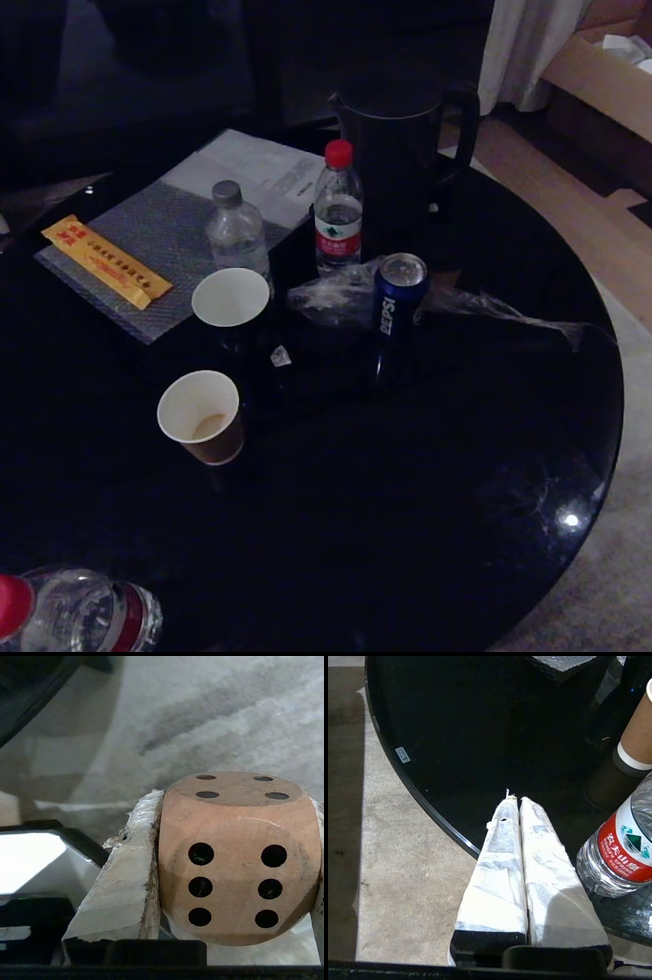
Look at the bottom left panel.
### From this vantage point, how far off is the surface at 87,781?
69.2 cm.

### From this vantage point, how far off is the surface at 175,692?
65.1 cm.

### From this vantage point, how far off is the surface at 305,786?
62.5 cm.

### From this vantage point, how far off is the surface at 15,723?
25.7 cm.

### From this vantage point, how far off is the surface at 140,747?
67.0 cm.

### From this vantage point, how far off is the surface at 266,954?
66.5 cm.

